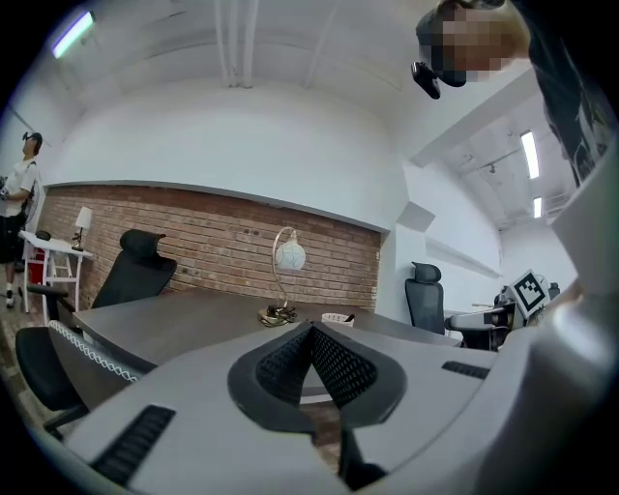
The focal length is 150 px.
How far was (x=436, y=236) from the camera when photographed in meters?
1.42

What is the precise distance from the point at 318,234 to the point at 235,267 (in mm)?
662

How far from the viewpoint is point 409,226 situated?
1183 millimetres

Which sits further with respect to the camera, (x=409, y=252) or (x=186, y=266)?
(x=409, y=252)

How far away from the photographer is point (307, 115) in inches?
46.19

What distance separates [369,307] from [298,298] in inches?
25.45

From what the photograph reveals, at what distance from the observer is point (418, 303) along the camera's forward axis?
2.918ft

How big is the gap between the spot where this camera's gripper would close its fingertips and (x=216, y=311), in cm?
59.3

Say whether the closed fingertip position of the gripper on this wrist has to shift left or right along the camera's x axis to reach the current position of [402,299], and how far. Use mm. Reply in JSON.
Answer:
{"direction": "right", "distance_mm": 744}

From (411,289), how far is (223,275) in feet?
4.37

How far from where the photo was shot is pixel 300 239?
1.10 meters

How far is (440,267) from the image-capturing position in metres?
1.56

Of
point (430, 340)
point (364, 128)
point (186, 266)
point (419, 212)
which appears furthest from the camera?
point (364, 128)

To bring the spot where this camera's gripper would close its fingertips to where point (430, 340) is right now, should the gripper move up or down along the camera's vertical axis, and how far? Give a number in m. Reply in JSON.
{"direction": "down", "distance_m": 0.324}

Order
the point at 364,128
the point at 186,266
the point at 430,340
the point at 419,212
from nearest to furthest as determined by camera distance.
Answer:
the point at 430,340 < the point at 186,266 < the point at 419,212 < the point at 364,128

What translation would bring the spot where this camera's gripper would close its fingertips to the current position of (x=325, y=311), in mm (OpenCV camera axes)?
(87, 343, 731)

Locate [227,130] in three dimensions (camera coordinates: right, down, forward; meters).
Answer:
(-0.688, -0.983, 0.931)

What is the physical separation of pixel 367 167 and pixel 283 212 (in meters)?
0.91

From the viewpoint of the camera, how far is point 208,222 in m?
0.93

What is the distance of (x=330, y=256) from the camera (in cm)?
114.1

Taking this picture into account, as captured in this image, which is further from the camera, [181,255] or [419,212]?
[419,212]

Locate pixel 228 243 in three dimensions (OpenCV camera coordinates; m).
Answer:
(-0.570, -0.026, 0.947)

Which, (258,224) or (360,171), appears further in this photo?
(360,171)

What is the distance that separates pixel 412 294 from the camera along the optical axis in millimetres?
903

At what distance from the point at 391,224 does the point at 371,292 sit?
0.62m

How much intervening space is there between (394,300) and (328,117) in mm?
1873

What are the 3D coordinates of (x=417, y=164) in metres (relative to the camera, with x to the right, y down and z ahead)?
(1.098, -0.842, 1.176)
